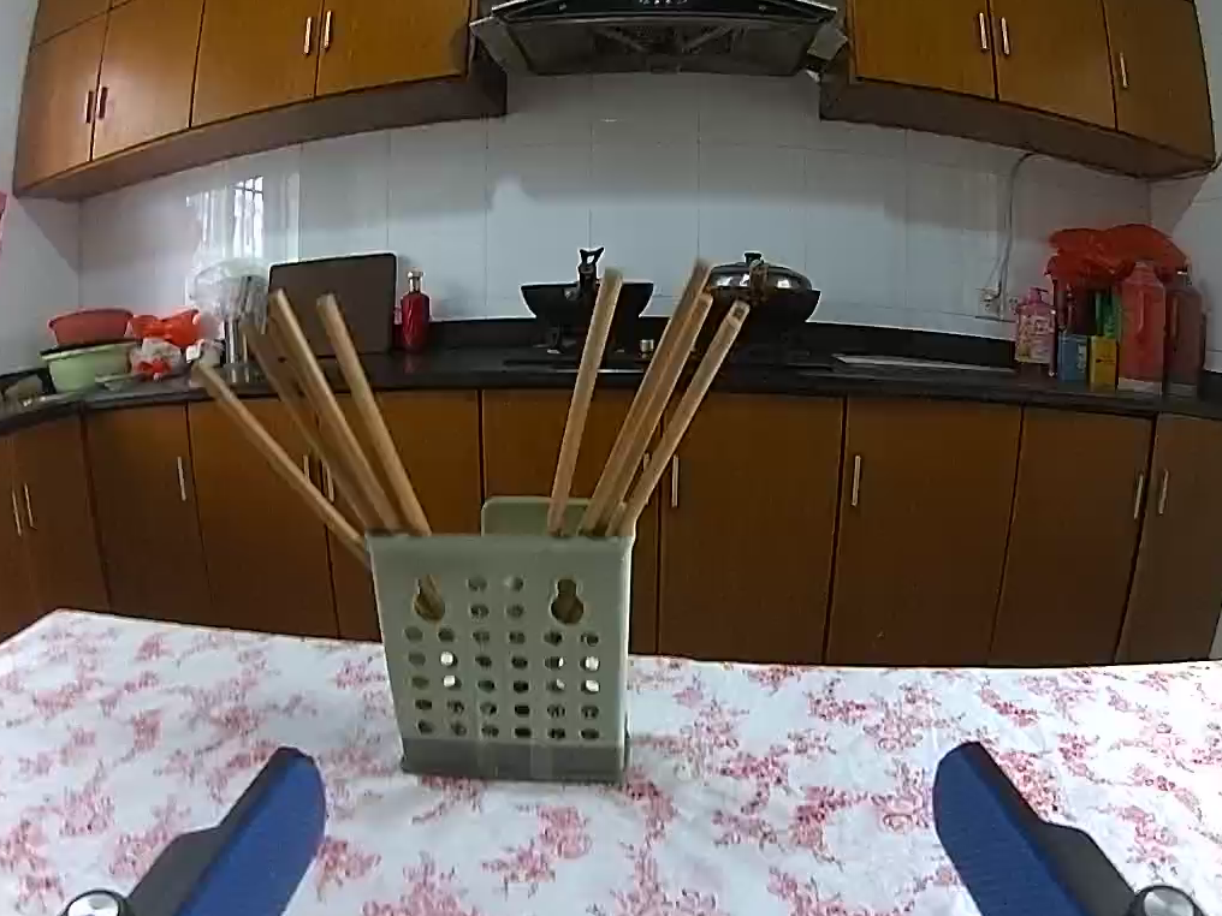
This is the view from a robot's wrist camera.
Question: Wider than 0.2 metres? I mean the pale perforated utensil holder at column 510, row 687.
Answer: nope

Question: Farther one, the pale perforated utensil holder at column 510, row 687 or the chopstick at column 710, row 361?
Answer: pale perforated utensil holder

